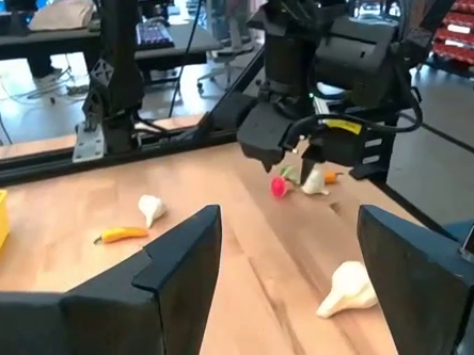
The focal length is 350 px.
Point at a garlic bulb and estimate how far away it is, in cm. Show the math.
Pixel: (353, 292)
Edges: (337, 268), (347, 308)
Size in the image = √((347 - 337)² + (308 - 268)²) = 41 px
True size ≈ 3.8 cm
Distance from the camera = focal length × true size / size in the image = 350 × 3.8 / 41 = 32.4 cm
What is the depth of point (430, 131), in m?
2.49
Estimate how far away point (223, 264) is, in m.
0.40
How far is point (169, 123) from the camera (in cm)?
73.7
